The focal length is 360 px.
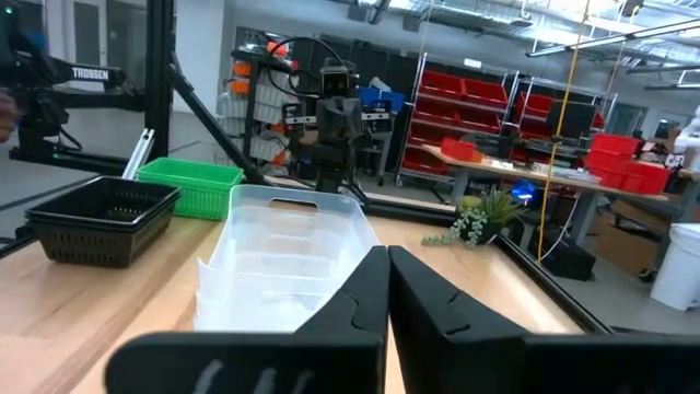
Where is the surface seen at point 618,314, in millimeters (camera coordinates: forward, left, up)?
(2189, -1673, -725)

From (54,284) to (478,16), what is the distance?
4.854m

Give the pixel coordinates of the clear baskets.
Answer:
(278, 257)

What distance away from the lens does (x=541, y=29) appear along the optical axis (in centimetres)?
425.0

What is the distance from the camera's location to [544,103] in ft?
13.713

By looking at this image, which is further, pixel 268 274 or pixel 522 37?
pixel 522 37

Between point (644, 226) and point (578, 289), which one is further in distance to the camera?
point (644, 226)

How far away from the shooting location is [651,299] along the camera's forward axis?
2493 millimetres

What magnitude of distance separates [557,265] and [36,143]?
297.1cm

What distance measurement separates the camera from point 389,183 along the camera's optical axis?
4.234m

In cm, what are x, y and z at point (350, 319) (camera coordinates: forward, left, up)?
(6.2, 0.0, -2.1)

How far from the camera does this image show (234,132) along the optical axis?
2.616 metres

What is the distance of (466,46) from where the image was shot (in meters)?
4.404

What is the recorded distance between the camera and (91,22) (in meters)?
3.238

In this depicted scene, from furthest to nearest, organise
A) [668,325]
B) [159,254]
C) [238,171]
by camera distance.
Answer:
[668,325] → [238,171] → [159,254]

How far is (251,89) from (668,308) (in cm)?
323.8

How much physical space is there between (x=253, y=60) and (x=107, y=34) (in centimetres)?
194.0

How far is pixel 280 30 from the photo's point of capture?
4155mm
